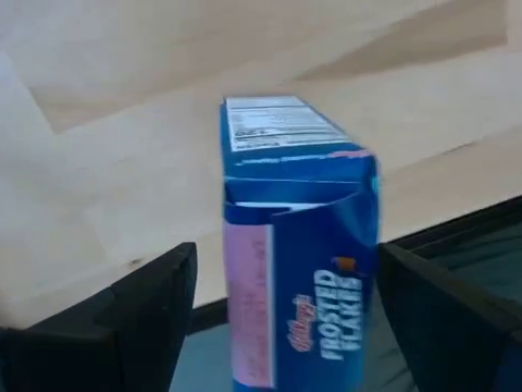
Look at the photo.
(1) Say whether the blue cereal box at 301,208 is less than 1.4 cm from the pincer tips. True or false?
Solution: false
